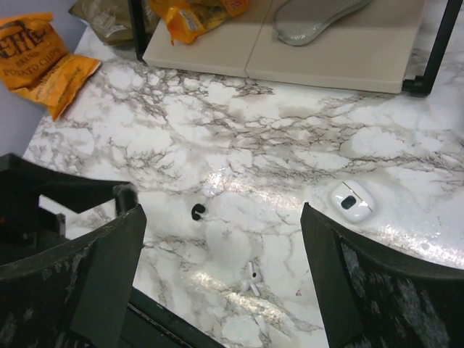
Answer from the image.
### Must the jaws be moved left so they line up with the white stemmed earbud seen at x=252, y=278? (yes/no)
No.

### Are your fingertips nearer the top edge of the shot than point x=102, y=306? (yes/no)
Yes.

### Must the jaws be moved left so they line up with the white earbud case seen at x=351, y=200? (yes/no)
No.

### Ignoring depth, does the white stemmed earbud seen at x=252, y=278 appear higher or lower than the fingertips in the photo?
Lower.

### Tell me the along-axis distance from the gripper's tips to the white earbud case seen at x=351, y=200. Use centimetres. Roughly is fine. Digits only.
12

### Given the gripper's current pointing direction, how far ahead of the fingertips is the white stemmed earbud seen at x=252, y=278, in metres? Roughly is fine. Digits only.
0.06

